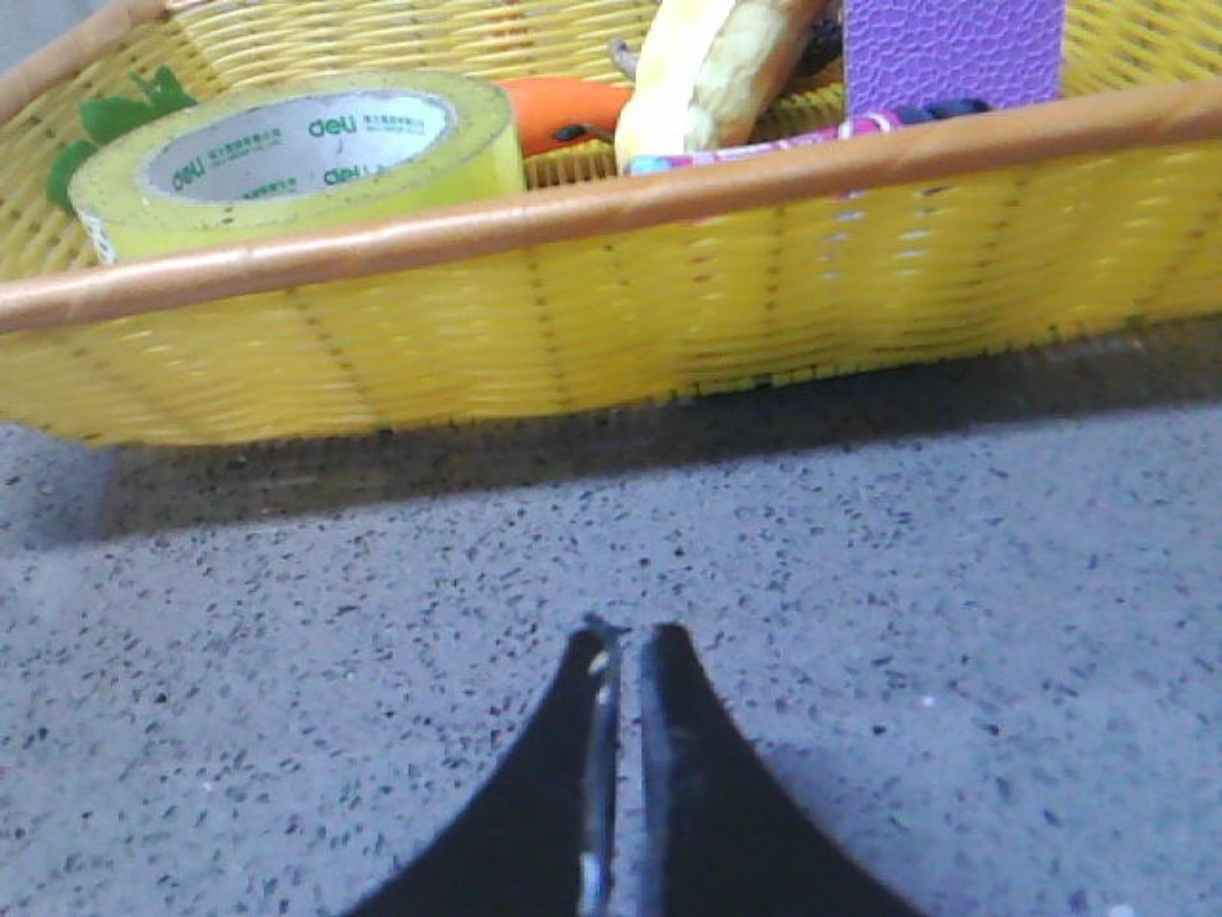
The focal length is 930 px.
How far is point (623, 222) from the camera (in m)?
0.162
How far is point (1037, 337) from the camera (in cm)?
21.4
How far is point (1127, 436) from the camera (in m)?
0.203
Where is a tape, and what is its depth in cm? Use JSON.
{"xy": [308, 157], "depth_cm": 28.9}
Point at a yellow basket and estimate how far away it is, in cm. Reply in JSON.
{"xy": [575, 287], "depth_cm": 17.7}
